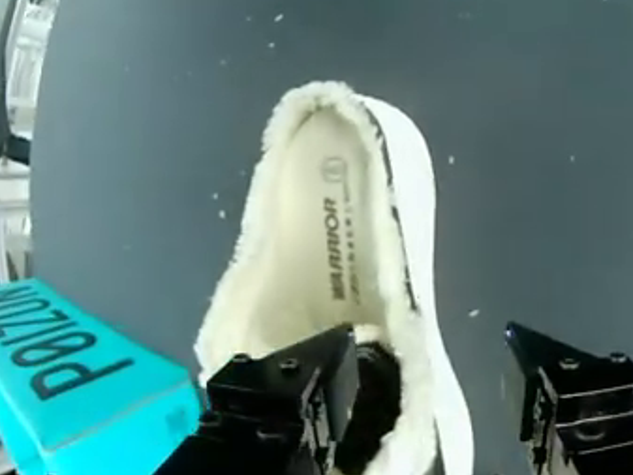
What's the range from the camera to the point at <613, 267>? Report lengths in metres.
~0.15 m.
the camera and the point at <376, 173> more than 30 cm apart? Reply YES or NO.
NO.
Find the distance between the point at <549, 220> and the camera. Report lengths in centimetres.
~17 cm.
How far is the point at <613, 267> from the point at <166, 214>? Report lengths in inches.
~12 in.
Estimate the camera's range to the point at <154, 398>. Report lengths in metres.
~0.27 m.
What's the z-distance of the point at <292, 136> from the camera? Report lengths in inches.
~7 in.
